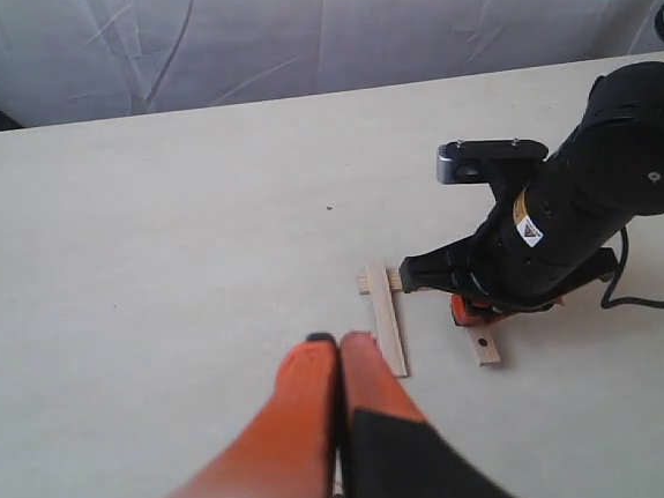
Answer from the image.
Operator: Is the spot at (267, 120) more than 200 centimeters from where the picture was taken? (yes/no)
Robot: no
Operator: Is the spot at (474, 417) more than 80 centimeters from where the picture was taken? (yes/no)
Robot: no
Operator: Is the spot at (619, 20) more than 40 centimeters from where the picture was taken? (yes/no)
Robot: yes
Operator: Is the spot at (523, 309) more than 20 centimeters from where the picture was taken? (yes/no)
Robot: yes
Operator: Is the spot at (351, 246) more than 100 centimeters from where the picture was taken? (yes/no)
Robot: no
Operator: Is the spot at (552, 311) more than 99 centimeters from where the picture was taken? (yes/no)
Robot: no
